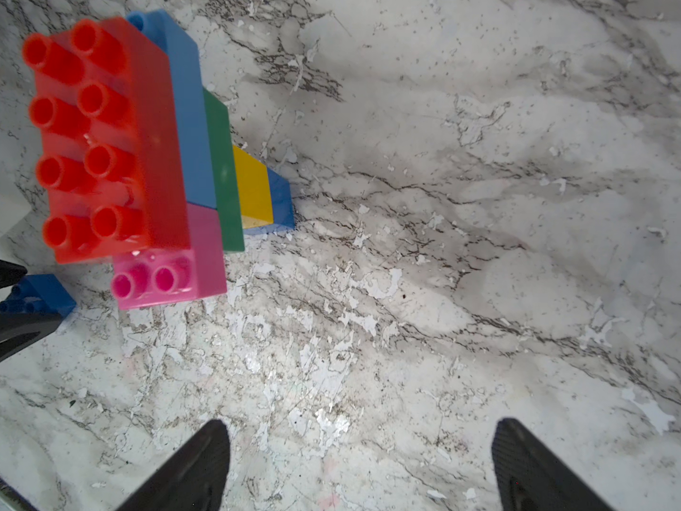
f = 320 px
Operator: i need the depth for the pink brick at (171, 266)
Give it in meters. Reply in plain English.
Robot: The camera is separated from the pink brick at (171, 266) by 0.107 meters.
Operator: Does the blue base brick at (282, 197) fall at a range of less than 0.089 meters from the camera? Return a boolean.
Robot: false
